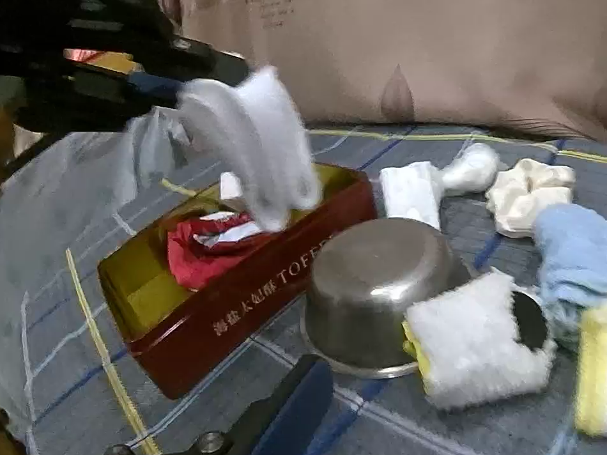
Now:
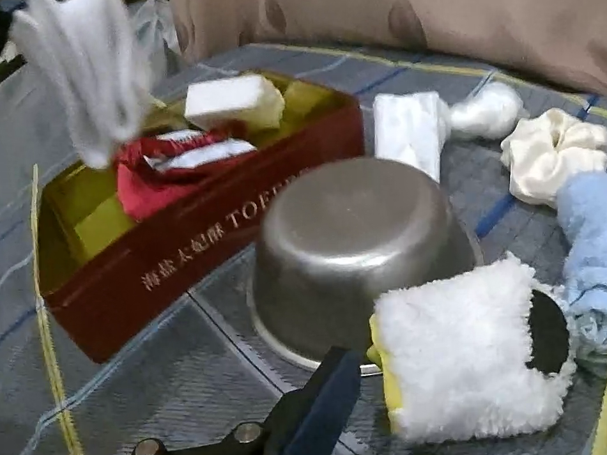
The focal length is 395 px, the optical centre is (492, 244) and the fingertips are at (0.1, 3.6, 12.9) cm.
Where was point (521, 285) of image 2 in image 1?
[503, 287]
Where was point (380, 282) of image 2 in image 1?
[406, 301]
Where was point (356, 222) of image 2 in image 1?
[383, 264]
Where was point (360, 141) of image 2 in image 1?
[372, 207]
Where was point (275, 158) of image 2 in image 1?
[307, 227]
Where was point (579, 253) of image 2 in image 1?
[547, 263]
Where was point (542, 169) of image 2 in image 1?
[519, 209]
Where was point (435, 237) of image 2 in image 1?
[442, 269]
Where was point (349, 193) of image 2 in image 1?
[373, 245]
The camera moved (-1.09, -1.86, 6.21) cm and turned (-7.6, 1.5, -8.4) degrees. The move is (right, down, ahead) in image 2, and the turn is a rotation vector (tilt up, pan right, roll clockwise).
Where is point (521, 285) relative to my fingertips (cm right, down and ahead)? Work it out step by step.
In image 1: (503, 287)
Lens distortion: small
With the camera's turn undone = (503, 287) rotated by (7.6, -1.5, 8.4) degrees = (490, 235)
Disparity in y = 235 - 285 = -50 px
Pixels from centre = 235 - 244 = -9 px
Depth = (focal length * move down - pixels from centre * move ahead) / disparity = (395 * (-1.86) - (-9) * 6.21) / (-50) = (-734.7 - (-55.89)) / (-50) = -678.81 / (-50) = 13.6 cm
Right of the camera = (x - centre x) * depth / focal length = (521 - 492) * 13.6 / 395 = 1.0 cm
Down from the camera = (y - centre y) * depth / focal length = (285 - 244) * 13.6 / 395 = 1.4 cm
Offset = (right, down, depth) - fingertips = (1.0, 1.4, 13.6) - (0.1, 3.6, 12.9) = (0.9, -2.2, 0.7) cm
Between the fingers? no
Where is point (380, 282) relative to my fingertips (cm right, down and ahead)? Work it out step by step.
In image 1: (406, 301)
Lens distortion: small
With the camera's turn undone = (406, 301) rotated by (7.6, -1.5, 8.4) degrees = (392, 235)
Disparity in y = 235 - 282 = -47 px
Pixels from centre = 235 - 244 = -9 px
Depth = (focal length * move down - pixels from centre * move ahead) / disparity = (395 * (-1.86) - (-9) * 6.21) / (-47) = (-734.7 - (-55.89)) / (-47) = -678.81 / (-47) = 14.4 cm
Right of the camera = (x - centre x) * depth / focal length = (380 - 492) * 14.4 / 395 = -4.1 cm
Down from the camera = (y - centre y) * depth / focal length = (282 - 244) * 14.4 / 395 = 1.4 cm
Offset = (right, down, depth) - fingertips = (-4.1, 1.4, 14.4) - (0.1, 3.6, 12.9) = (-4.2, -2.2, 1.5) cm
Between the fingers? no
